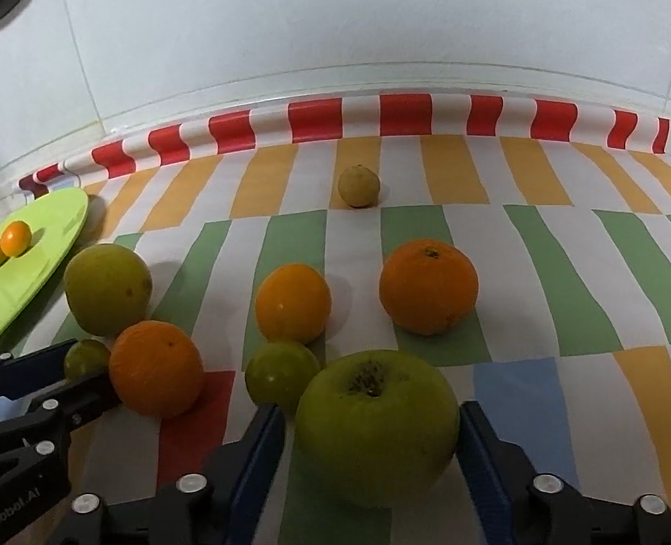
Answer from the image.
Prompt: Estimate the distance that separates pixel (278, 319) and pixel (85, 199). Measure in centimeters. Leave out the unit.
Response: 24.6

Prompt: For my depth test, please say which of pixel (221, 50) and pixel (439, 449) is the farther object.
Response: pixel (221, 50)

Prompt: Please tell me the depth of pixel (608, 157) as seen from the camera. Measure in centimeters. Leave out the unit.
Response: 27.5

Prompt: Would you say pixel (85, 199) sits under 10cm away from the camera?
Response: No.

